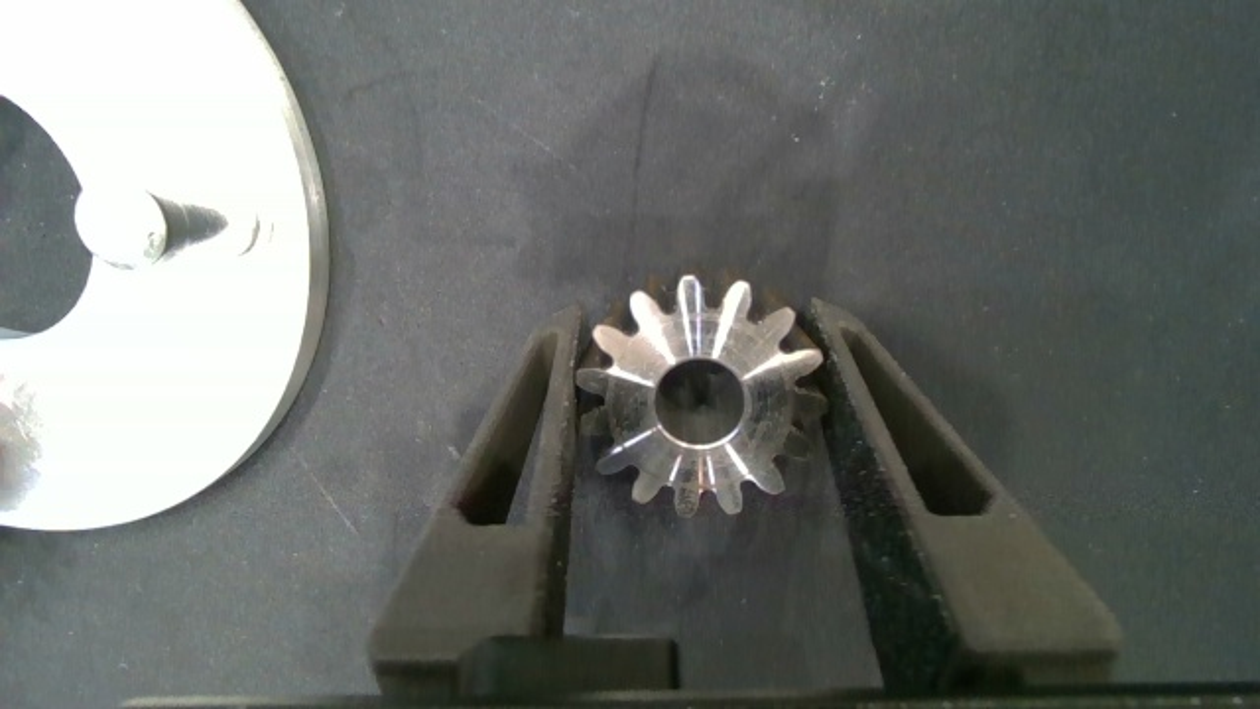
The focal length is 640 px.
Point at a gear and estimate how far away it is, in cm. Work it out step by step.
Position in the image: (705, 404)
Edge pixels: (695, 278), (705, 488)
Apparent span = sqrt((705 - 695)^2 + (488 - 278)^2) = 210 px
Actual span: about 3.6 cm
Distance from the camera = focal length * actual span / apparent span = 640 * 3.6 / 210 = 11.0 cm
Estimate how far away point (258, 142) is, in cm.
12.1
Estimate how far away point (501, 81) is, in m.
0.118
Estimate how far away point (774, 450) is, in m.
0.109
